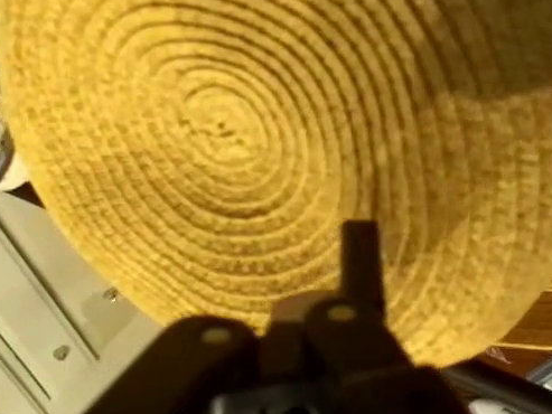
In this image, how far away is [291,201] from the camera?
0.595 ft

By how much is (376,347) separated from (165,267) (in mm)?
107

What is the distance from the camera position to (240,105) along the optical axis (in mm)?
173

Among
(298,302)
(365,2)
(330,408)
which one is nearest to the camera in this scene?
(330,408)

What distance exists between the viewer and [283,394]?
0.384 feet

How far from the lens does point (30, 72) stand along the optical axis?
20.5 cm

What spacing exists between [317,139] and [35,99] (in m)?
0.081

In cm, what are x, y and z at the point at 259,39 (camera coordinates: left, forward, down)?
(0.3, 16.1, -3.3)

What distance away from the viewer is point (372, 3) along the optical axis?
151 mm

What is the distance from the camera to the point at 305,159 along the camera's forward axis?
17.2 centimetres

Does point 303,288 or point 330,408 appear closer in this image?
point 330,408

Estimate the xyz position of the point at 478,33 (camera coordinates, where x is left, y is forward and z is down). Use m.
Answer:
(-0.038, 0.152, -0.033)

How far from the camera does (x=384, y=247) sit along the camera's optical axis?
0.567ft

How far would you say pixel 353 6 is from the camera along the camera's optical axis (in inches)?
6.00

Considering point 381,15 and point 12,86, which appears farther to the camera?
point 12,86
